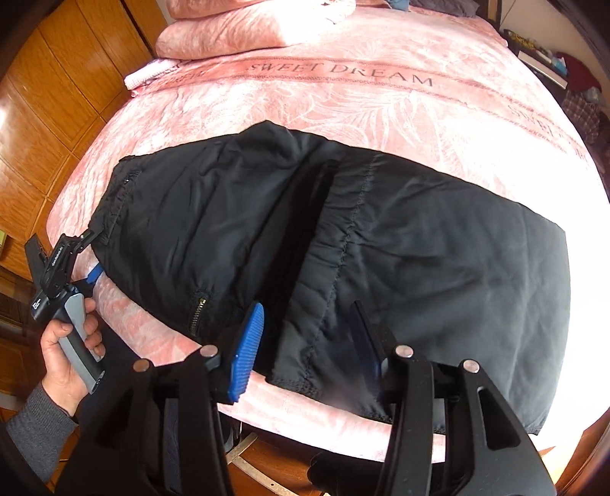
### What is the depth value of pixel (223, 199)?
8 in.

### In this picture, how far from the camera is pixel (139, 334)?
8 in.

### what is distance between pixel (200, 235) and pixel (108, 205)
9 in.

